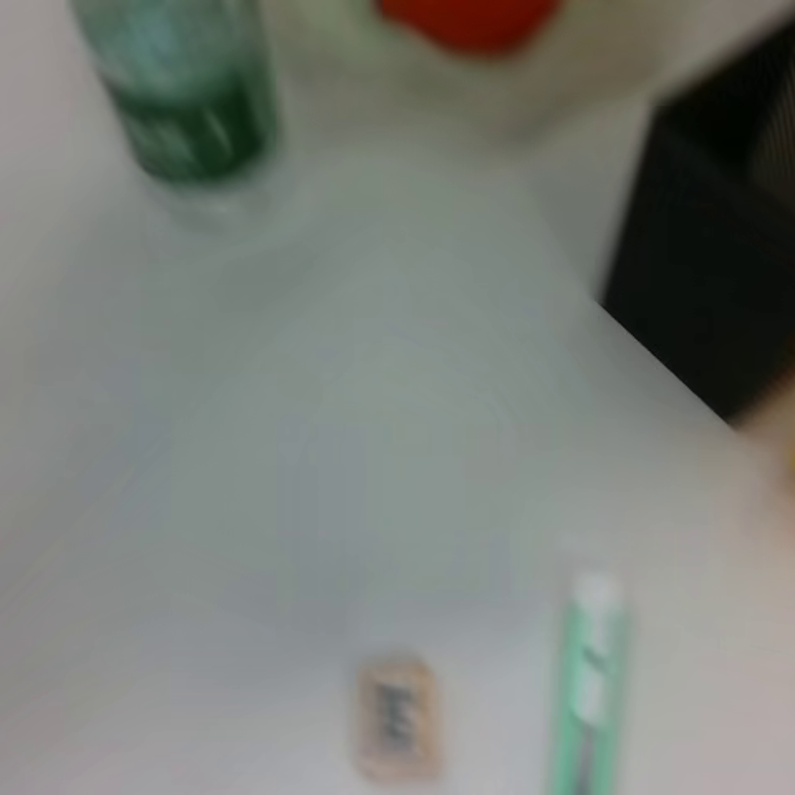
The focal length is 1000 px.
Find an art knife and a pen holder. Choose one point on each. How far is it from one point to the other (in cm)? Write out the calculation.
Art knife: pixel (582, 679), depth ~ 31.4 cm
Pen holder: pixel (747, 267), depth ~ 29.1 cm
Difference in the image plane ~ 13.3 cm
Depth difference = 31.4 - 29.1 = 2.3 cm
Straight-line distance = sqrt(difference in the image plane**2 + depth difference**2) = sqrt(13.3**2 + 2.3**2) = 13.5 cm
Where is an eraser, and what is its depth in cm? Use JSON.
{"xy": [398, 717], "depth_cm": 31.0}
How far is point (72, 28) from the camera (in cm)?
43.8
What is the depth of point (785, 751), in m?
0.30
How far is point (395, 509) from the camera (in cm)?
33.8
